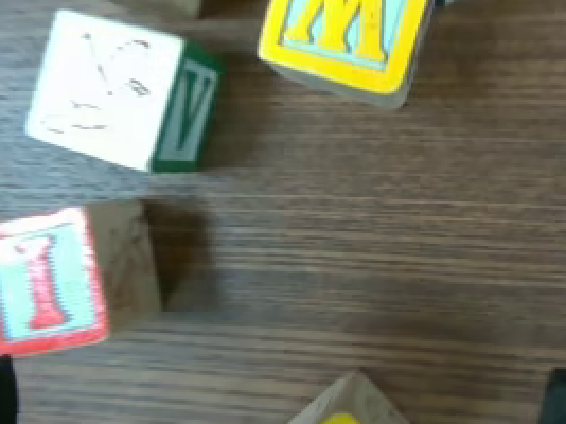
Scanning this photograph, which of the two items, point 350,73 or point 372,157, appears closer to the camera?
point 350,73

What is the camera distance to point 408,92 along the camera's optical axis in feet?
0.514

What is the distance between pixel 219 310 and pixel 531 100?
0.298 ft

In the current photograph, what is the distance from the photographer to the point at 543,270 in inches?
6.30

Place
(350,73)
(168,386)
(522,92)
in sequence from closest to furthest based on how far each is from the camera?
1. (350,73)
2. (522,92)
3. (168,386)

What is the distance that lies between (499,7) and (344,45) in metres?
0.048

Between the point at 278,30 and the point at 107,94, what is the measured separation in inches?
1.57

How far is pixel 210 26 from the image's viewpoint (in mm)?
172

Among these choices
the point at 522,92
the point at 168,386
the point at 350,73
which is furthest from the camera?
the point at 168,386

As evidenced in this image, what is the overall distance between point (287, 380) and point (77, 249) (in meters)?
0.061

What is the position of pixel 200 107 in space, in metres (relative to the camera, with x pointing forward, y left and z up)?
(0.163, 0.020, 0.025)

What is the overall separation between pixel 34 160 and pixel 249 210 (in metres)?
0.061

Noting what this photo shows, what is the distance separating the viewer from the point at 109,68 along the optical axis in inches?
5.75

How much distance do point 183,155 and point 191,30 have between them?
0.114 ft

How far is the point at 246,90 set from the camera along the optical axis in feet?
0.563

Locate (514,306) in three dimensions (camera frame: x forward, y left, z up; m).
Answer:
(0.162, -0.053, -0.021)

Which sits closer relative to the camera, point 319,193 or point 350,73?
point 350,73

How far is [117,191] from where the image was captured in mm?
179

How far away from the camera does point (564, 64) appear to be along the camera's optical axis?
0.157 m

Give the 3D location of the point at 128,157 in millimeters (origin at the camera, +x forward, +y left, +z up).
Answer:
(147, 33, 12)

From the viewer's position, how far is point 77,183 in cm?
18.2

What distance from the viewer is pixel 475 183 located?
162 millimetres

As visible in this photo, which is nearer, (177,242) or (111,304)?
(111,304)
